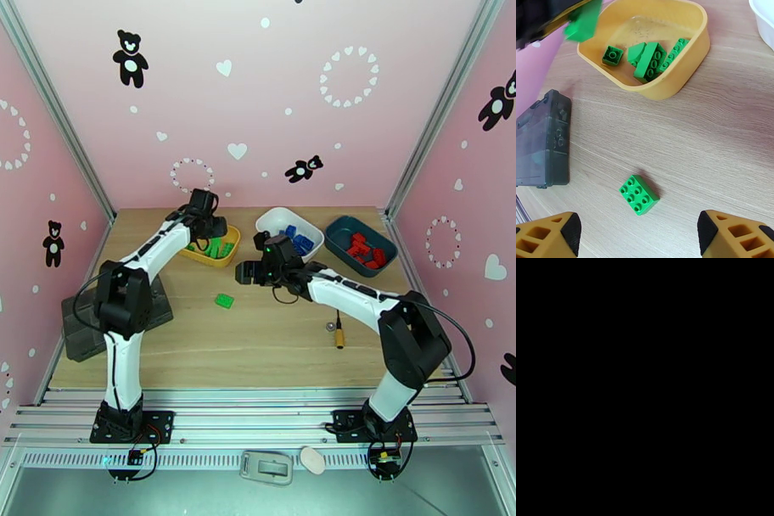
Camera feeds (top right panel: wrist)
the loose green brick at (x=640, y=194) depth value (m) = 0.219
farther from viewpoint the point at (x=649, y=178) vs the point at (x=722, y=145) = point at (x=649, y=178)
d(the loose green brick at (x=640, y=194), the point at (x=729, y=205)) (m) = 0.115
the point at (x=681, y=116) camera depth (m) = 0.238
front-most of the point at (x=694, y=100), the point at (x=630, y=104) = point at (x=694, y=100)
